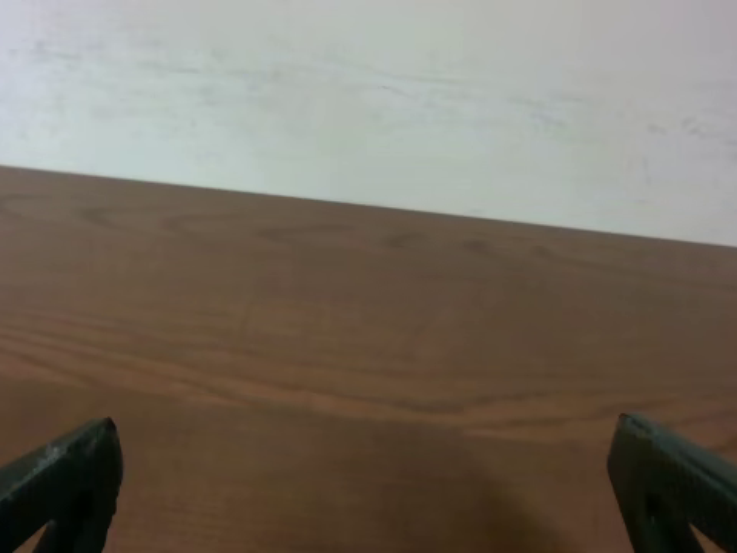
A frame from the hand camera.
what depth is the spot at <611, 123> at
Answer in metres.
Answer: Around 0.549 metres.
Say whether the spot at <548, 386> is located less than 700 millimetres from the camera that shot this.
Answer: Yes
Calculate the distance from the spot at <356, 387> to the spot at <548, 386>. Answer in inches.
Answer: Looks like 5.5 inches.
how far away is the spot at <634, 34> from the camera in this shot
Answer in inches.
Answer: 19.9 inches.
